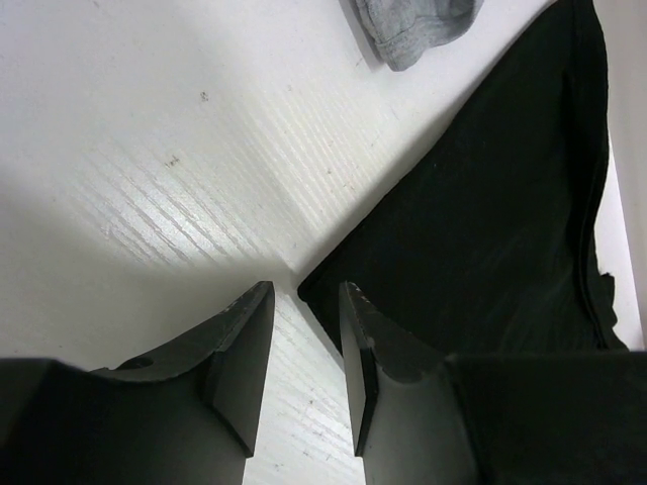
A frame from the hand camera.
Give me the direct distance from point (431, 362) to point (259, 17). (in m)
0.128
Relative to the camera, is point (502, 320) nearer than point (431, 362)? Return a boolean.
False
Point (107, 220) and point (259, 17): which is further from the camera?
point (259, 17)
